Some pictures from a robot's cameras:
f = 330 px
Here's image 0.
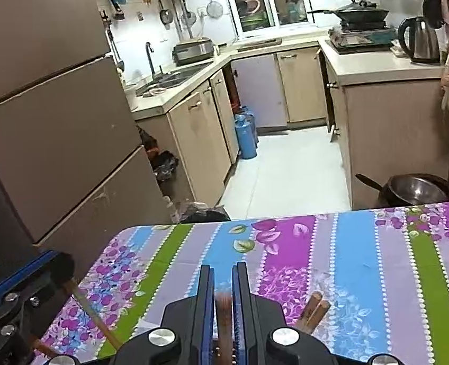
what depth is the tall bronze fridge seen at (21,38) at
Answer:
647 mm
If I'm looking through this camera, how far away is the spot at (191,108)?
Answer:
1773 mm
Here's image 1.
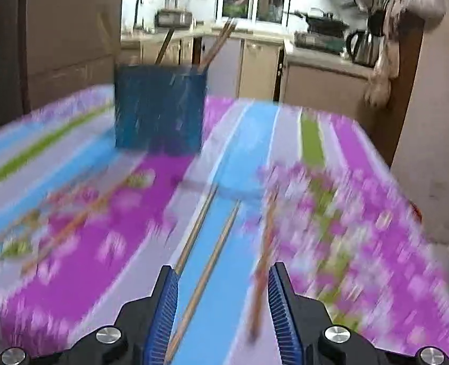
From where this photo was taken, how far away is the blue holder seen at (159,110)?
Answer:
476 mm
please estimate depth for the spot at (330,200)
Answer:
425 mm
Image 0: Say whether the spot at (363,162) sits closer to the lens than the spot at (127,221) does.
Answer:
No
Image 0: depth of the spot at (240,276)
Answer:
119 mm
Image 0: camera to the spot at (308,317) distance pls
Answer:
194 mm
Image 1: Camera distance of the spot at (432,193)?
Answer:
1465 mm
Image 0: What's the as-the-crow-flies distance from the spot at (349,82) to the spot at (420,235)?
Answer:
926 mm
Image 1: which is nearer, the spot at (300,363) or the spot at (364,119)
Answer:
The spot at (300,363)
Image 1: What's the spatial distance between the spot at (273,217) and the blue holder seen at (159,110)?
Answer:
237 mm
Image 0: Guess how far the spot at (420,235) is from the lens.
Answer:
479 mm
